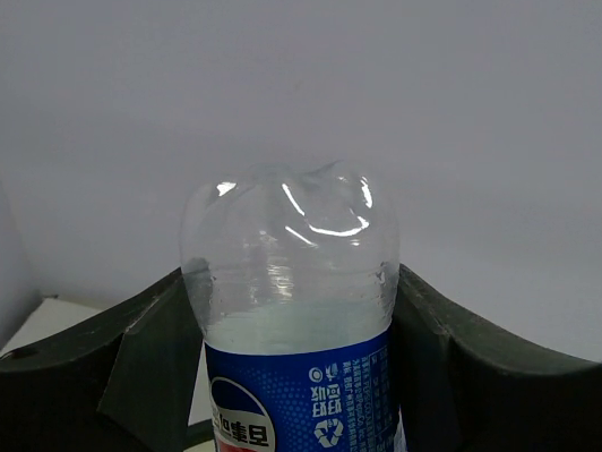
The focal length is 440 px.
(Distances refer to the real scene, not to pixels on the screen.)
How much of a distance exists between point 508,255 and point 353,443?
0.399 m

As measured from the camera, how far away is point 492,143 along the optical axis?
0.386m

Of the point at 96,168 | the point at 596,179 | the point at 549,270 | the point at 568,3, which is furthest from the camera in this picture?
the point at 96,168

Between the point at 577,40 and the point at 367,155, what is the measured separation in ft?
0.621

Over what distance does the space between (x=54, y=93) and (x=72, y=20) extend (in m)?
0.080

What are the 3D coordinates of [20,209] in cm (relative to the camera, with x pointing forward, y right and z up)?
(54.8, -34.3, 2.1)

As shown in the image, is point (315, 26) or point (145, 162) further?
point (145, 162)

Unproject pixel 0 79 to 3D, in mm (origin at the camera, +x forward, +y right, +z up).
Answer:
(446, -300, 146)

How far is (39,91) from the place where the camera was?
445 millimetres

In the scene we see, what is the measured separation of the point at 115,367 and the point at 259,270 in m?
0.045

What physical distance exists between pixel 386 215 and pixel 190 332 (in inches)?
13.66

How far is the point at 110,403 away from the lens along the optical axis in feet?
0.257

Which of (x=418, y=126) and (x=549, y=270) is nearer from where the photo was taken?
(x=418, y=126)

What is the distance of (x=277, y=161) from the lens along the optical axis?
44.0 centimetres

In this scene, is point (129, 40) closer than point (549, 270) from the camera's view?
Yes

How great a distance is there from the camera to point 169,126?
0.440 m

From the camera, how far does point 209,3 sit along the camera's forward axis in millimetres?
365

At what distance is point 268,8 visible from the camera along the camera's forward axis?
1.177 feet

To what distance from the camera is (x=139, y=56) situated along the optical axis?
403 mm

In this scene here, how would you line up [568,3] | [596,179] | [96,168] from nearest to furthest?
[568,3] < [596,179] < [96,168]

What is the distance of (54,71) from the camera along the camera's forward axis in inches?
16.89

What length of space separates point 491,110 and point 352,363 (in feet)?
1.087

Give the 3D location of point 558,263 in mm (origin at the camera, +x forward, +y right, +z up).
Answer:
(443, 264, -38)
